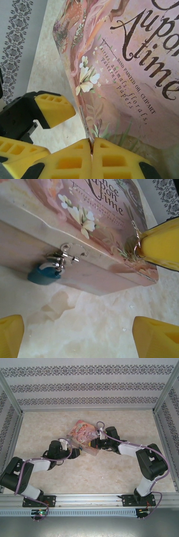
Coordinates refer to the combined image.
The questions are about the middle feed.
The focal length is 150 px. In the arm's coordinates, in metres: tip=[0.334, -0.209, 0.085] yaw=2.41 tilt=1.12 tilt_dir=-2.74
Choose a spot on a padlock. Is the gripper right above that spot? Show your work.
Padlock: pixel (44, 276)
Spot straight below the gripper: (30, 331)
Gap right in the picture ≈ -0.011 m, ignoring height (the point only appears right of the landing spot because of the viewpoint)
Gap up in the picture ≈ 0.042 m
Picture right, in the arm's axes = (cos(yaw), sin(yaw)) = (cos(2.41), sin(2.41)) = (-0.744, 0.668)
Picture up, in the arm's axes = (-sin(yaw), cos(yaw)) = (-0.668, -0.744)
Move = gap right · picture right + gap up · picture up = -0.011 · (-0.744, 0.668) + 0.042 · (-0.668, -0.744) = (-0.020, -0.039) m
Goal = tip + move = (0.334, -0.209) + (-0.020, -0.039) = (0.314, -0.248) m
Distance to move = √((-0.020)² + (-0.039)²) = 0.044 m
Lined up (within 0.02 m)? 0.044 ≥ 0.02, so no
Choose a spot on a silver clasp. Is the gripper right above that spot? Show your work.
Silver clasp: pixel (68, 253)
Spot straight below the gripper: (30, 331)
Gap right in the picture ≈ -0.011 m, ignoring height (the point only appears right of the landing spot because of the viewpoint)
Gap up in the picture ≈ 0.049 m
Picture right, in the arm's axes = (cos(yaw), sin(yaw)) = (cos(2.41), sin(2.41)) = (-0.744, 0.668)
Picture up, in the arm's axes = (-sin(yaw), cos(yaw)) = (-0.668, -0.744)
Move = gap right · picture right + gap up · picture up = -0.011 · (-0.744, 0.668) + 0.049 · (-0.668, -0.744) = (-0.025, -0.044) m
Goal = tip + move = (0.334, -0.209) + (-0.025, -0.044) = (0.309, -0.253) m
Distance to move = √((-0.025)² + (-0.044)²) = 0.051 m
Lined up (within 0.02 m)? 0.051 ≥ 0.02, so no
